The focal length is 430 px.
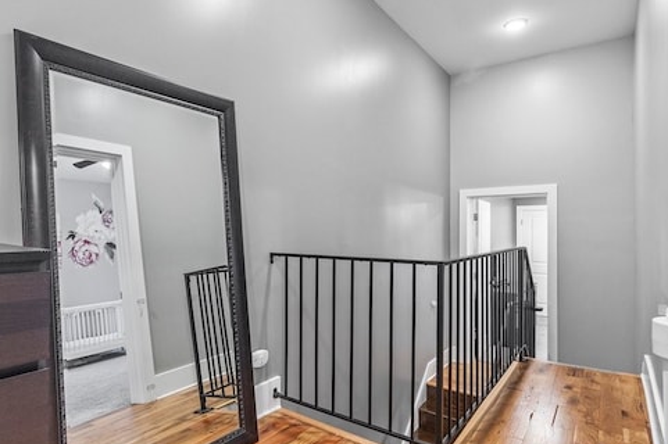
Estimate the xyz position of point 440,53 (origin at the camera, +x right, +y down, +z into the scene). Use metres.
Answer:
(1.02, -1.63, 4.23)

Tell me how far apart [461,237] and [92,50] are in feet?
13.0

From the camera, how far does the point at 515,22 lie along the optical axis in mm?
3639

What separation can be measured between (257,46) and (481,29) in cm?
238

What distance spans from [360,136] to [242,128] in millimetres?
1194

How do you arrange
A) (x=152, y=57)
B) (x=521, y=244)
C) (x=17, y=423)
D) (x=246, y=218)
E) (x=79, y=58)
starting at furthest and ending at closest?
(x=521, y=244), (x=246, y=218), (x=152, y=57), (x=79, y=58), (x=17, y=423)

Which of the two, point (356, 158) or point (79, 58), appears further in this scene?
point (356, 158)

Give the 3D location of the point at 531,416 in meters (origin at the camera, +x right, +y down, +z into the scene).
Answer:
(1.04, 1.04, 2.33)

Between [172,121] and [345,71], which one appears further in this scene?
[345,71]

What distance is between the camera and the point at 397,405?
3.39 metres

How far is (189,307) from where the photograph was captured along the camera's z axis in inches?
67.3

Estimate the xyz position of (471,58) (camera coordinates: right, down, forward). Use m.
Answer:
(1.35, -1.62, 4.36)

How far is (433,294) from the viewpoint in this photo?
420 cm

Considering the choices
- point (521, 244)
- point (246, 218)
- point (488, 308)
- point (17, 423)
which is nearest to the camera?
point (17, 423)

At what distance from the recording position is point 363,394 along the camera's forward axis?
116 inches

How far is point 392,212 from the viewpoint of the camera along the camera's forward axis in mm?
3542

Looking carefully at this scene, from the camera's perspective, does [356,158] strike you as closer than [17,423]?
No

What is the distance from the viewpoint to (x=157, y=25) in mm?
1680

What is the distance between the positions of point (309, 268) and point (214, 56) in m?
1.22

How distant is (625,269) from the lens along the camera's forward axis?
12.8 feet

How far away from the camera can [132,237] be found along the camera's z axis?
1534 mm

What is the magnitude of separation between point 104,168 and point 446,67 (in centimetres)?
396

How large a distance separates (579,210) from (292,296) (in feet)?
10.2
